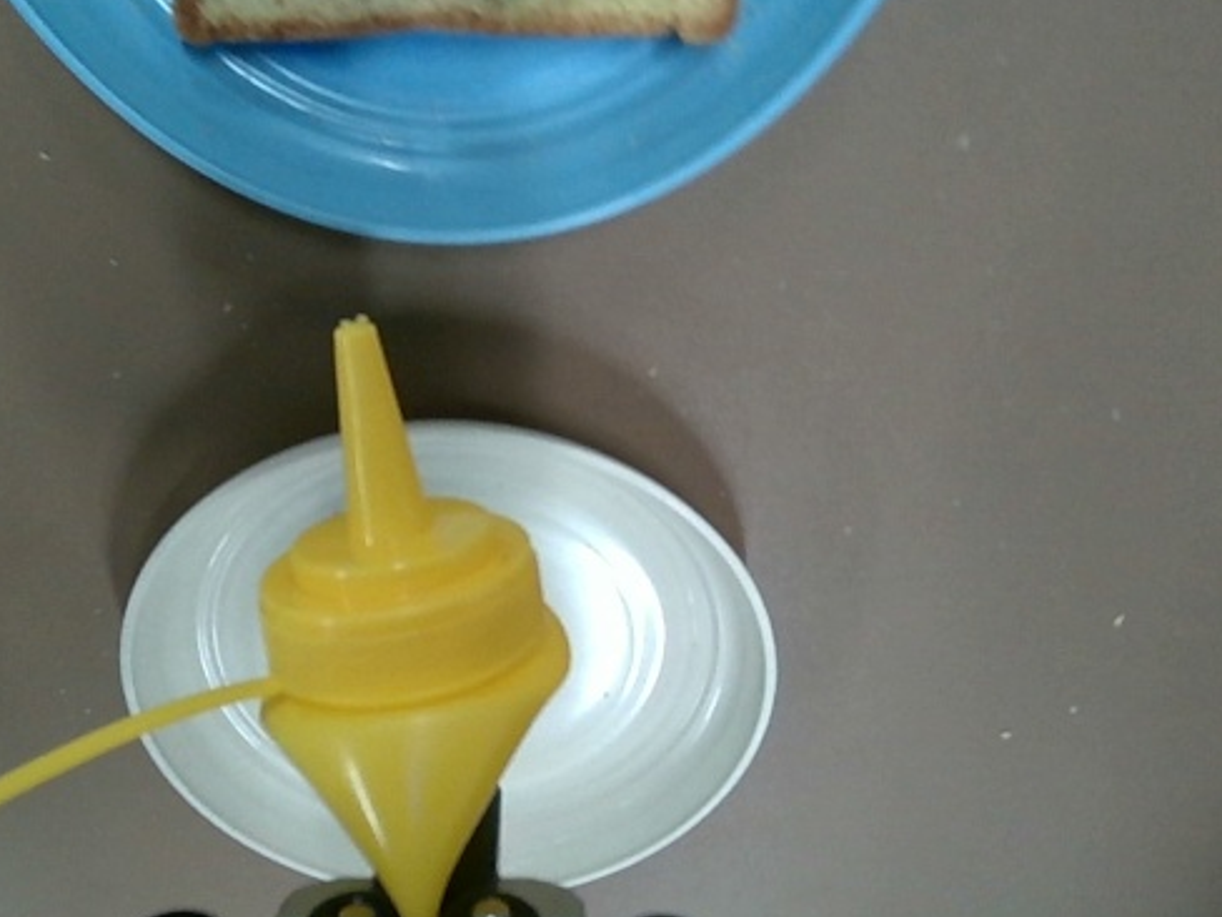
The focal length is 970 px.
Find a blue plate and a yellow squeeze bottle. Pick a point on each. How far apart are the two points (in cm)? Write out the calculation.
Blue plate: pixel (396, 136), depth ≈ 22.4 cm
Yellow squeeze bottle: pixel (414, 635), depth ≈ 11.9 cm
Gap in the image plane ≈ 10.1 cm
Depth gap = 22.4 − 11.9 = 10.5 cm
Straight-line distance = √(gap in the image plane² + depth gap²) = √(10.1² + 10.5²) = 14.6 cm
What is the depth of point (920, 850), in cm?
37.9
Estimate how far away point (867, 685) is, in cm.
33.2
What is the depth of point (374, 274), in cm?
25.2
